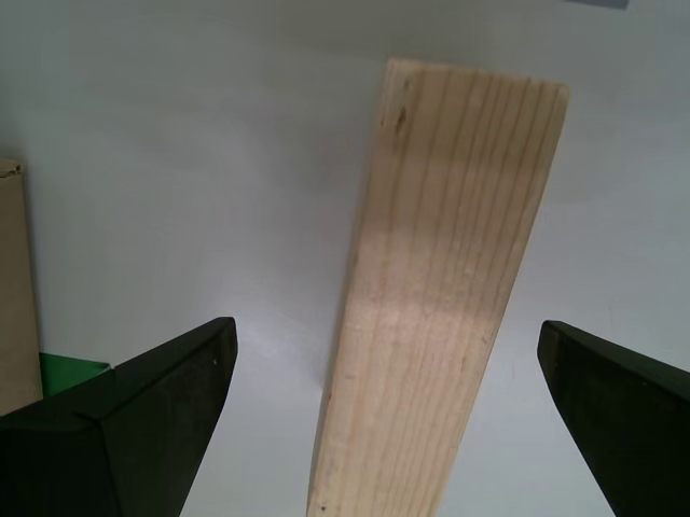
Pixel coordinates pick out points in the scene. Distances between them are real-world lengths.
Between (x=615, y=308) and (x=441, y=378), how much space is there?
0.099 meters

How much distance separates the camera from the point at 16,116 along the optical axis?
0.141 metres

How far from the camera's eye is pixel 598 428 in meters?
0.085

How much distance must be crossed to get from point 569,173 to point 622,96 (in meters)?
0.027

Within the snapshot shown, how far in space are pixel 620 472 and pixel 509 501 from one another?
13.9 cm

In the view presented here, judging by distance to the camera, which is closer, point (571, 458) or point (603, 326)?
point (603, 326)

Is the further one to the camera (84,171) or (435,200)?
(84,171)

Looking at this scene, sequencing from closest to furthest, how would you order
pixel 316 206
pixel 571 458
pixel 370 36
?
pixel 370 36 → pixel 316 206 → pixel 571 458

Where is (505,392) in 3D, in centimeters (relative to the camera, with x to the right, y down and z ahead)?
(6.3, 5.5, 17.5)

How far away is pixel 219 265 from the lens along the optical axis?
0.519 ft

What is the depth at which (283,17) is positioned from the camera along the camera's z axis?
0.128 meters

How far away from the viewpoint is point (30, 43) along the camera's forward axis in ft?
0.435

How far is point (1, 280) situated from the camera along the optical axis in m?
0.145

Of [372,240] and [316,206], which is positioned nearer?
[372,240]

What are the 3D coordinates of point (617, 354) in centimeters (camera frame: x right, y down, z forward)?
(5.3, 1.9, 8.4)

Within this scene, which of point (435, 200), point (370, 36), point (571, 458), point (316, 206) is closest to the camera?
point (435, 200)

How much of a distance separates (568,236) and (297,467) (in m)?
0.153

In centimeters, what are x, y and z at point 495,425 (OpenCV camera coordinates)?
(6.1, 7.1, 18.1)

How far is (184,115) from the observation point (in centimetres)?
13.9

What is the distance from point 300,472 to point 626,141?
0.615ft

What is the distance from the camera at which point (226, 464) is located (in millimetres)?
193

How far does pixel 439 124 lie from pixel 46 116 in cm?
13.6

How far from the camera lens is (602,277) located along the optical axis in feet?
0.507
